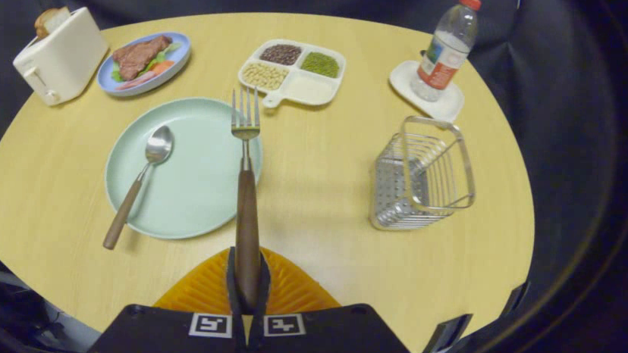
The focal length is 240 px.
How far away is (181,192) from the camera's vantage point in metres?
0.259

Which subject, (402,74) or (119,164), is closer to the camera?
(119,164)

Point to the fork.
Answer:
(245, 169)

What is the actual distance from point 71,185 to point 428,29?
1029mm

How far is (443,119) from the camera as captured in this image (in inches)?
13.94

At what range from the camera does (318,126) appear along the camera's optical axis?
0.332 metres

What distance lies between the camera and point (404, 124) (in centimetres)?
22.8

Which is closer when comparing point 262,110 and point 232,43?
point 262,110

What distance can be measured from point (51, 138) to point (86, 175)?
17.4 centimetres

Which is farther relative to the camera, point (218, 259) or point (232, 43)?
point (232, 43)

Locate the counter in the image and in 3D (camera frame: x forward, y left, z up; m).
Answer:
(323,200), at (0.283, -0.012, -0.032)

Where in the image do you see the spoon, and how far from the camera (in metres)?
(139, 184), 0.236 metres

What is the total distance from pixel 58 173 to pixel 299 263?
0.400 metres

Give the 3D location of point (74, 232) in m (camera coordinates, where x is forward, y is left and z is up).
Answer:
(0.199, 0.304, -0.107)

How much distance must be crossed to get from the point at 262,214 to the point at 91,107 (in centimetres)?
40.0

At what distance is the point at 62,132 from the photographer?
0.854 ft

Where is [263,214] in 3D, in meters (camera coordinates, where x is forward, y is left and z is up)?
(0.266, 0.054, -0.050)

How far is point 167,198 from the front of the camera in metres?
0.252

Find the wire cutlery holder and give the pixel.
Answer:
[422,176]

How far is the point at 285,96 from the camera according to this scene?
1.075 ft

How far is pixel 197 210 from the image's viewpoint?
25.1 cm

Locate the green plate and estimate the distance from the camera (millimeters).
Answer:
(194,200), 256 millimeters

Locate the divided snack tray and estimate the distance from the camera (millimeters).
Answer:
(318, 89), 353 millimeters
